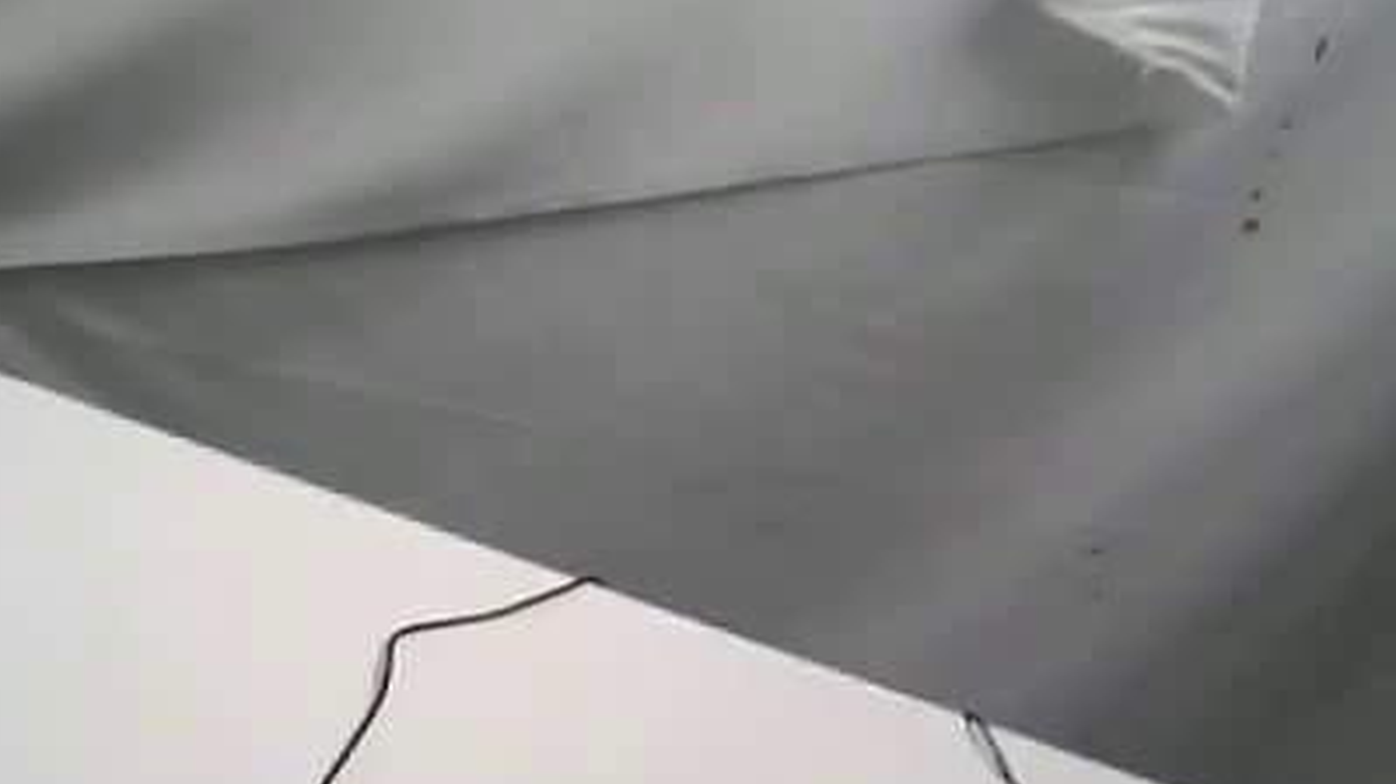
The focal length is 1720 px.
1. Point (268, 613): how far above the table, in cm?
Roughly 0.0 centimetres
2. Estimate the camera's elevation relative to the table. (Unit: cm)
Roughly 32.8 centimetres
